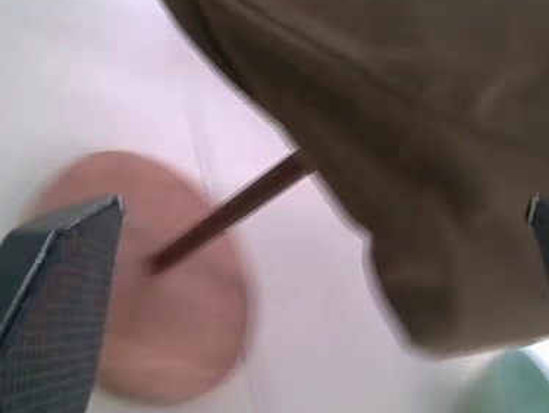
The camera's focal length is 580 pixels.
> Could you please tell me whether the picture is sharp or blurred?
Mostly blurred.
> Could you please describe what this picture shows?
A blurry close-up shows a brown fabric-like item, a dark reddish-brown rod and a round pinkish disc against a pale surface, with dark gripper parts at the edges.
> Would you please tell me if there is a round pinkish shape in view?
Yes, there is a round pinkish shape on the left side.
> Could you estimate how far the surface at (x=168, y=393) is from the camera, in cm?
Roughly 28.3 centimeters
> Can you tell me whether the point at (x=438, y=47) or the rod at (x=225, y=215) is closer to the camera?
The point at (x=438, y=47)
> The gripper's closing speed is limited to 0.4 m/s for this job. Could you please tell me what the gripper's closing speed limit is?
0.4 m/s
